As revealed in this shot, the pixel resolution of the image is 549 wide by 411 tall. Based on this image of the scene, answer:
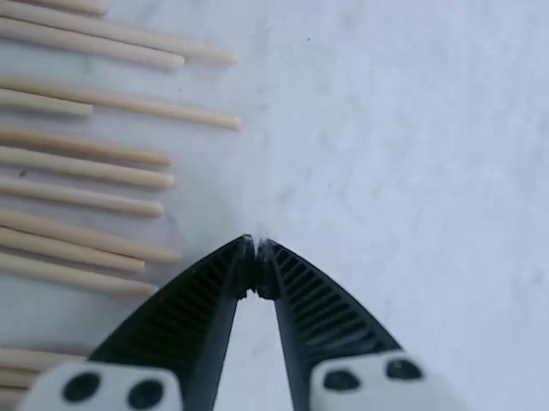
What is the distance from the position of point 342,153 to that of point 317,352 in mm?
87

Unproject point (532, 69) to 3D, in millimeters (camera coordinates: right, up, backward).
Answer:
(119, 59, -176)

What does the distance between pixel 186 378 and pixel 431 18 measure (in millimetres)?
167

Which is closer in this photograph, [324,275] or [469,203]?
[324,275]

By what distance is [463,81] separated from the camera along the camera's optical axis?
0.167m

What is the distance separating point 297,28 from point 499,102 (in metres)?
0.095

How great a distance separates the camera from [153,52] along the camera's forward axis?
137mm

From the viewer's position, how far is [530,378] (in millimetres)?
165

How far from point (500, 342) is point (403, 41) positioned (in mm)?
132

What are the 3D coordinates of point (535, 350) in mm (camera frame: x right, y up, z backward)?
(114, -65, -166)

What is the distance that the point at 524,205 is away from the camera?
6.74 inches

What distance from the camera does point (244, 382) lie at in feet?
0.452

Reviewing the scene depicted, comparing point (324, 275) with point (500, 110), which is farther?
point (500, 110)

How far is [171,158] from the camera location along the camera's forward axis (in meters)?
0.136

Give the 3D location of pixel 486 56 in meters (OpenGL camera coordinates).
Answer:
(0.095, 0.063, -0.171)

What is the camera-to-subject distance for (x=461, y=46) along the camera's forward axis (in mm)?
169

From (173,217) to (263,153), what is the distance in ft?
0.131

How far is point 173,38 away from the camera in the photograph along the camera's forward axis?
0.458 feet

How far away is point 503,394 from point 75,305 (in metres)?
0.170

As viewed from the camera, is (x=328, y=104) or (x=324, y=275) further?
(x=328, y=104)

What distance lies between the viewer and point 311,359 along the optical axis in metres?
0.081
